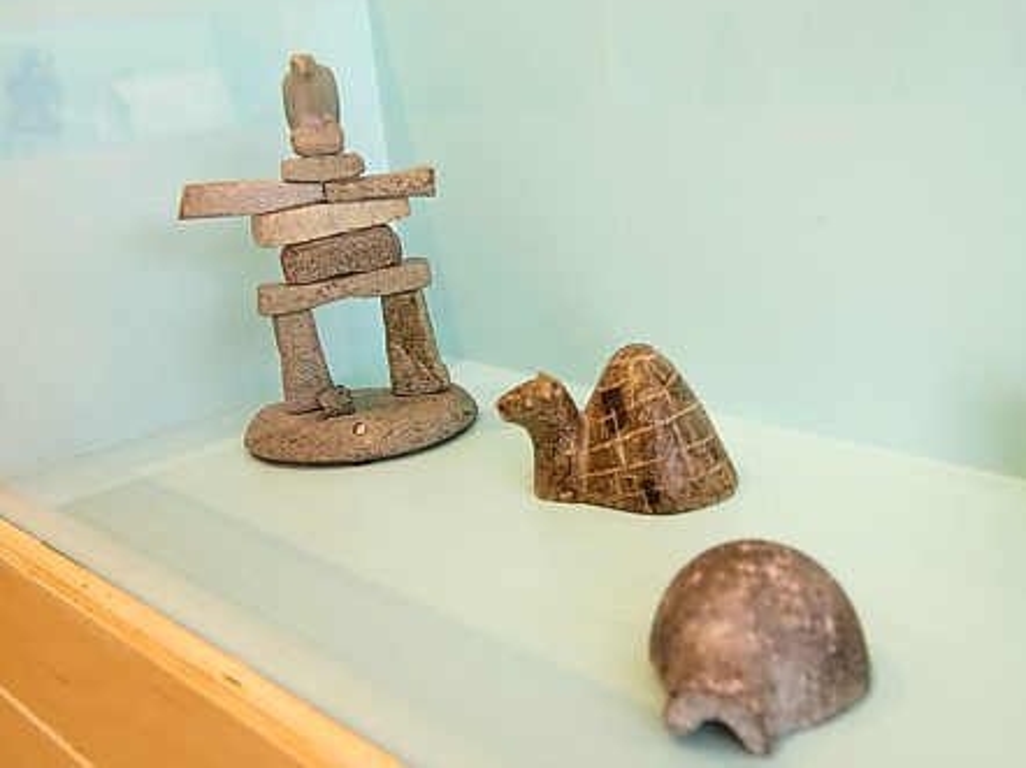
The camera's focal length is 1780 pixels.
How wide does the speckled gray stone at (757, 643) measure, in centimeters?
The speckled gray stone at (757, 643) is approximately 9.9 centimeters in width.
Can I get the width of the inukshuk leg stone at (412, 346), in centimeters?
The width of the inukshuk leg stone at (412, 346) is 3.1 centimeters.
Which item takes up more length in the real world, the inukshuk stone sculpture at (337, 270) or the inukshuk leg stone at (412, 346)?
Of the inukshuk stone sculpture at (337, 270) and the inukshuk leg stone at (412, 346), the bigger one in real life is the inukshuk stone sculpture.
Confirm or deny: the small carved figure on top is wider than 7.1 centimeters.
No.
Tell me the distance from the camera to the inukshuk stone sculpture at (337, 270). I need it in centimeters.
The z-distance from the camera to the inukshuk stone sculpture at (337, 270) is 112.7 centimeters.
Give an estimate of the overall length of the small carved figure on top. I need it in centimeters.
The object referred to as the small carved figure on top is roughly 6.2 centimeters long.
